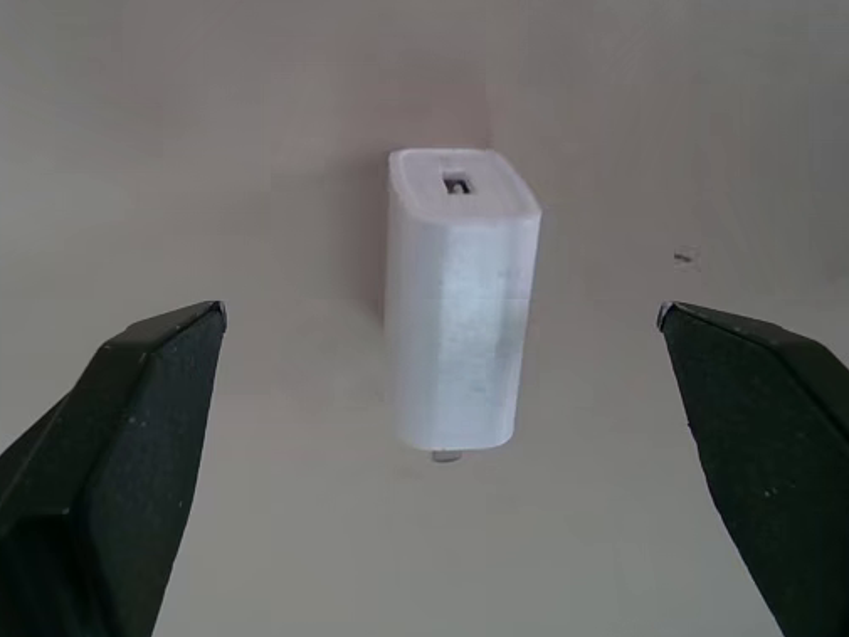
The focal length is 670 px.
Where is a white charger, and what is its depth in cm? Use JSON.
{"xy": [461, 310], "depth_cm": 11.6}
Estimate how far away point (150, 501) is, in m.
0.071
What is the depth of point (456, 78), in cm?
13.4
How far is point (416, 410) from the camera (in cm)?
12.7
